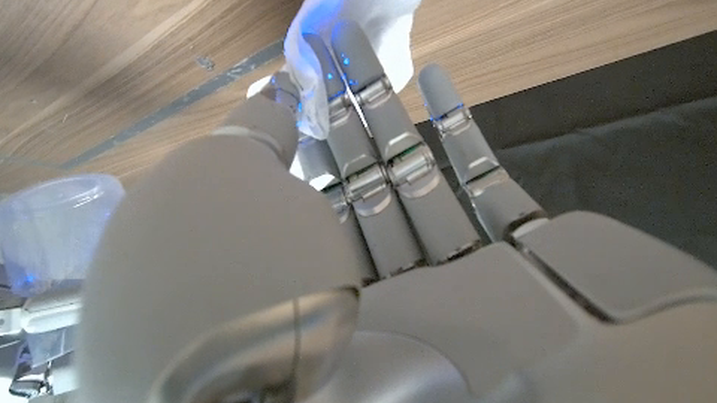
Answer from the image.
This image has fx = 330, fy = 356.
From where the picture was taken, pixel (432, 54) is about 352 mm away.
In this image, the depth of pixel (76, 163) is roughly 558 mm.
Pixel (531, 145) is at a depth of 428 mm.
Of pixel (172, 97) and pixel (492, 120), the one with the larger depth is pixel (492, 120).
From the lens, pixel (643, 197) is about 362 mm away.
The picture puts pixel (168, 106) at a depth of 407 mm.
